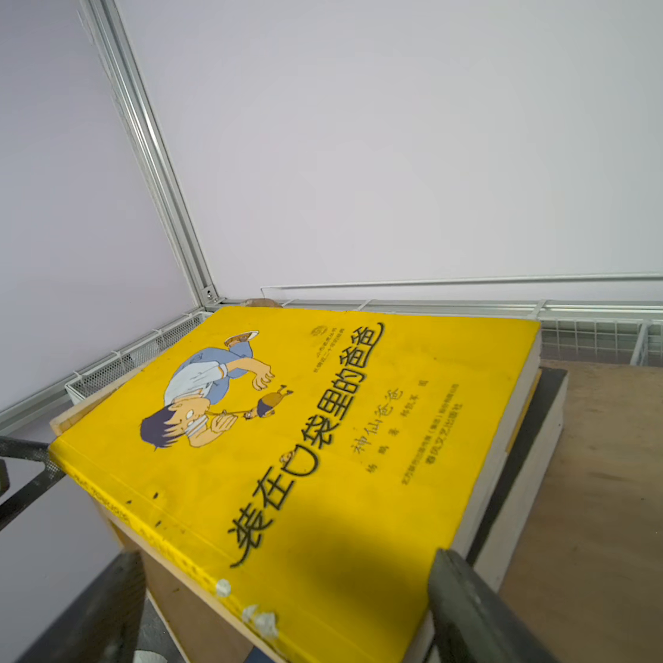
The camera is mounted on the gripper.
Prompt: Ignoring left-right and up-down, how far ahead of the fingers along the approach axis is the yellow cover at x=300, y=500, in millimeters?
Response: approximately 37 mm

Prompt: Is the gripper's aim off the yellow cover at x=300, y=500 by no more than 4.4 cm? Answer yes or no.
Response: yes

